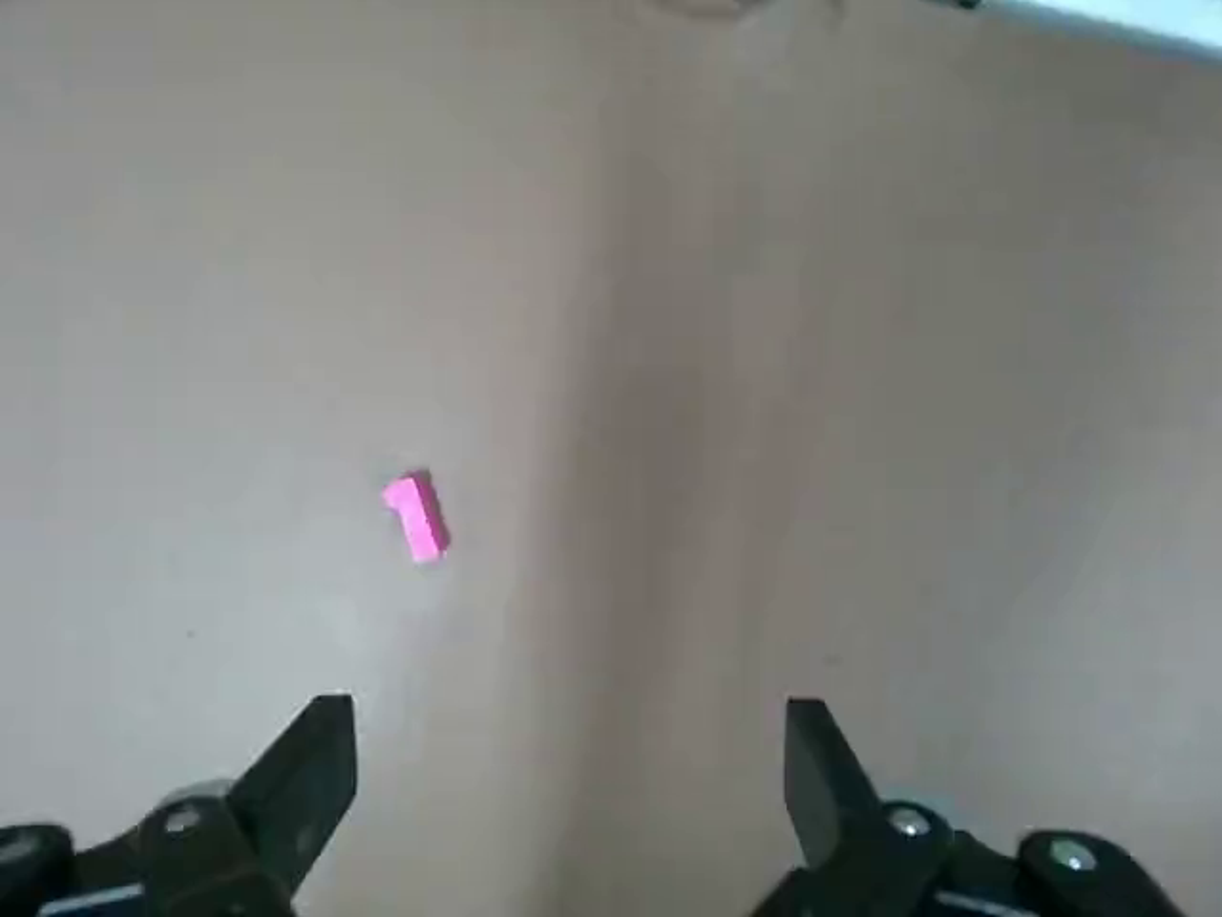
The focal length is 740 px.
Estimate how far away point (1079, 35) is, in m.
0.324
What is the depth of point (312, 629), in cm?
34.7
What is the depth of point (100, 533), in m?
0.340
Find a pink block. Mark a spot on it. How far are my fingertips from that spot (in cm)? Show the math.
Where the fingertips would meet: at (575, 709), depth ≈ 15.6 cm
Pink block: at (413, 497), depth ≈ 33.1 cm
Forward = object depth - fingertip depth = 33.1 - 15.6 = 17.5 cm
Right of the fingertips ≈ -8.1 cm
Down from the fingertips ≈ -3.8 cm
Straight-line distance = sqrt(forward^2 + right^2 + down^2) = sqrt(17.5^2 + (-8.1)^2 + (-3.8)^2) = 19.7 cm
